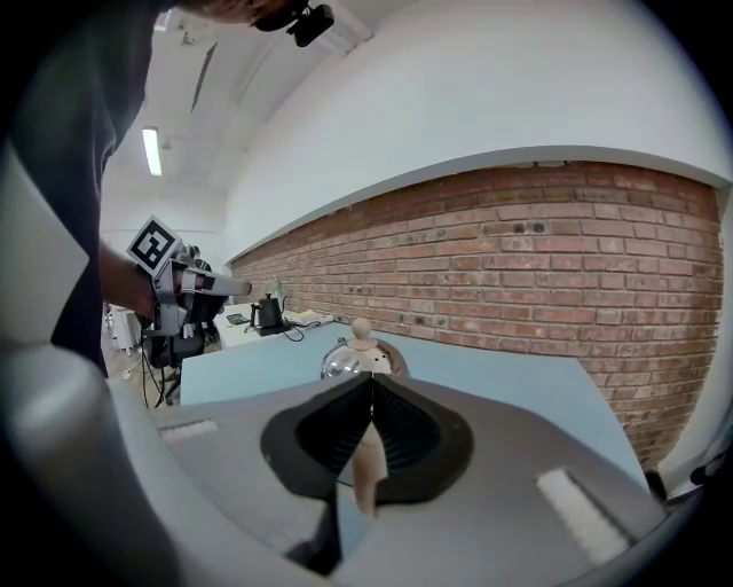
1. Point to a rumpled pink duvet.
rumpled pink duvet not visible
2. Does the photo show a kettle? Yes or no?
yes
